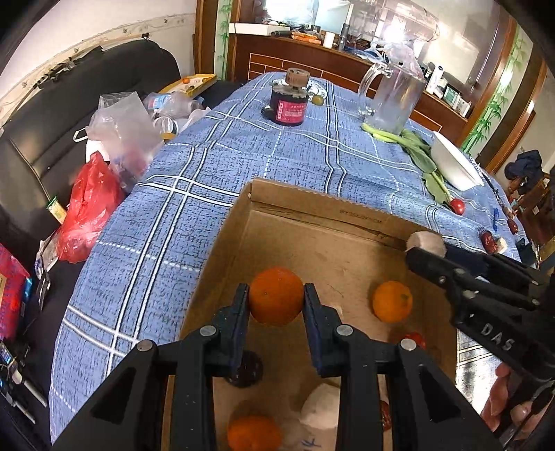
[request] Can you tell me which is farther away, the surface at [393, 233] or the surface at [124, 288]? Answer in a sentence.
[reply] The surface at [393, 233] lies farther out.
[request] Checking: how far is the surface at [241, 150] from my camera right now? Measure in meters. Tell me briefly.
[reply] Estimated at 0.237 m.
[request] Who's farther from the camera here, the surface at [241, 54] or the surface at [169, 173]? Tell me briefly.
[reply] The surface at [241, 54].
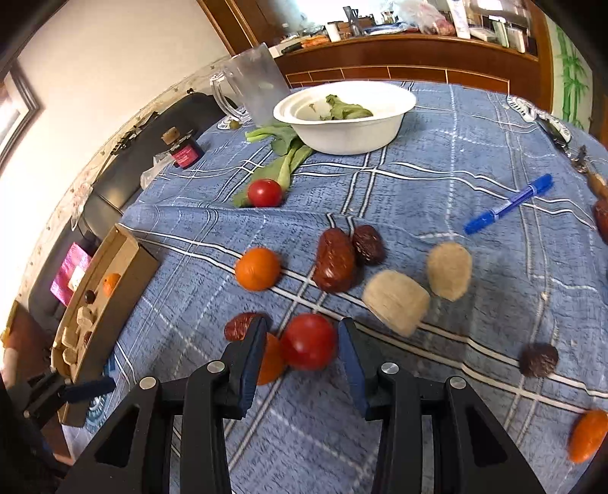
[request] Can you tell me which is farther away, the surface at [309, 395] or the surface at [156, 181]? Answer in a sentence.
[reply] The surface at [156, 181] lies farther out.
[request] Checking: how far is the surface at [441, 388] from my camera right now? Measure in meters. Tell me briefly.
[reply] Estimated at 0.066 m.
[request] Who's farther from the camera here, the surface at [205, 230] or the surface at [274, 219]? Tell me briefly.
[reply] The surface at [205, 230].
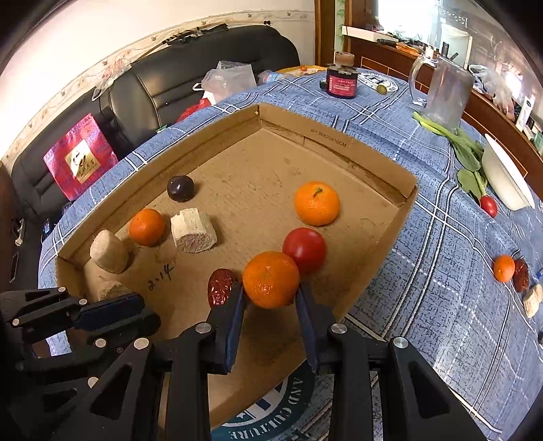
[request] Can you tell me which is farther away, the surface at [434, 198] or the surface at [412, 188]? Answer in a sentence.
[reply] The surface at [434, 198] lies farther out.
[request] Checking: how far is the surface at [398, 130] from my camera right now? Measure in meters. Tell me briefly.
[reply] Estimated at 0.246 m.
[request] Who's farther from the camera here, the surface at [114, 148] or the surface at [293, 181]? Tell me briefly.
[reply] The surface at [114, 148].
